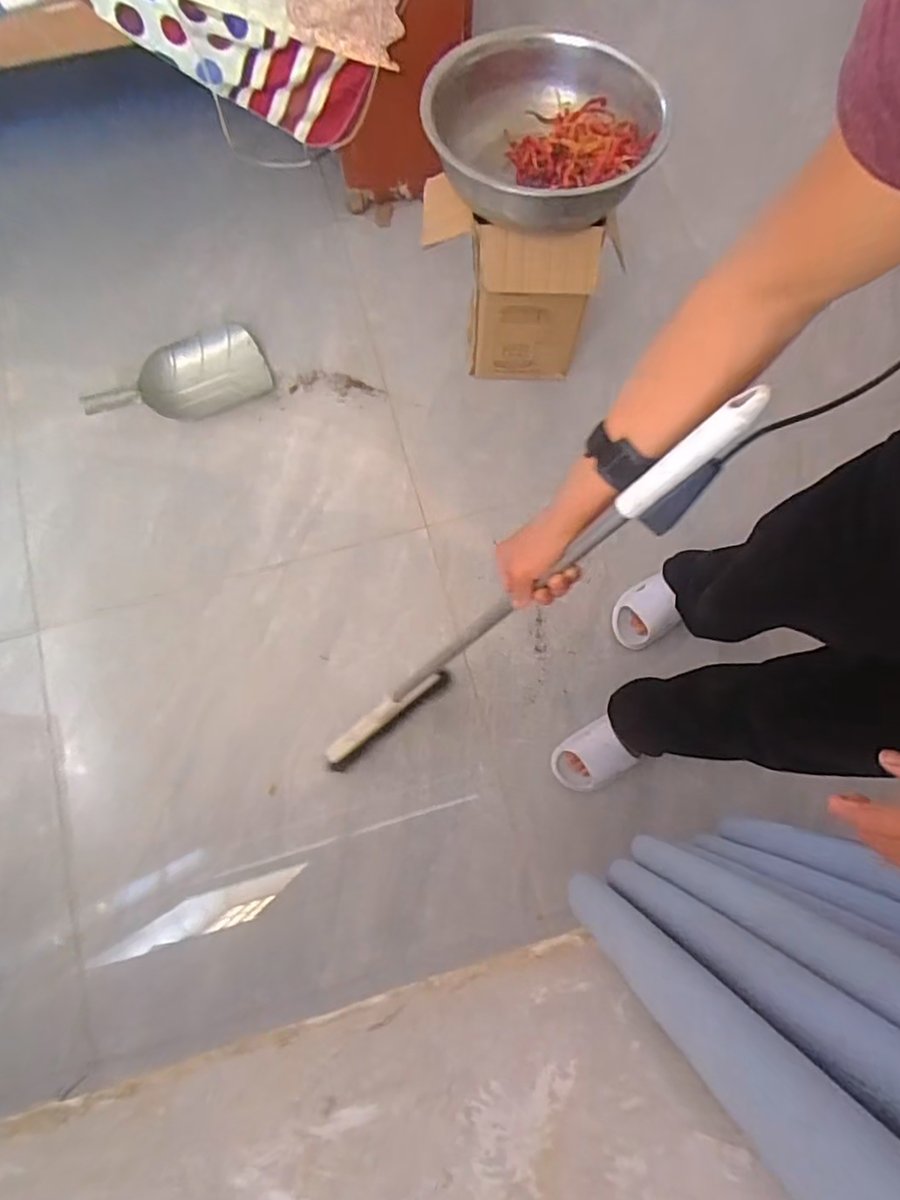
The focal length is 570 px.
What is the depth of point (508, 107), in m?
0.84
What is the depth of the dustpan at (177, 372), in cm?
118.1
